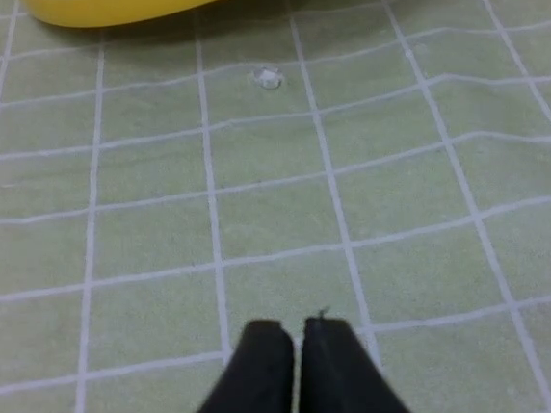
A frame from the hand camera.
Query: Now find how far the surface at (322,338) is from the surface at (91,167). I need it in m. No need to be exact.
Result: 0.27
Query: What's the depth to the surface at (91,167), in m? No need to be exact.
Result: 0.37
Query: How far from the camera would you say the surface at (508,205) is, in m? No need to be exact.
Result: 0.32
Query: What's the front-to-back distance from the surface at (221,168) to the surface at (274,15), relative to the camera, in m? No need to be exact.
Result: 0.08
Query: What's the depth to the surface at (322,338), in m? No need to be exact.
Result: 0.11
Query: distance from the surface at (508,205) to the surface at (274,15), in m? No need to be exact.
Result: 0.17
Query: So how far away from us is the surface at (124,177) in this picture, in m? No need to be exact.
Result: 0.36
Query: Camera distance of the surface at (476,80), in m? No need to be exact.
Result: 0.38
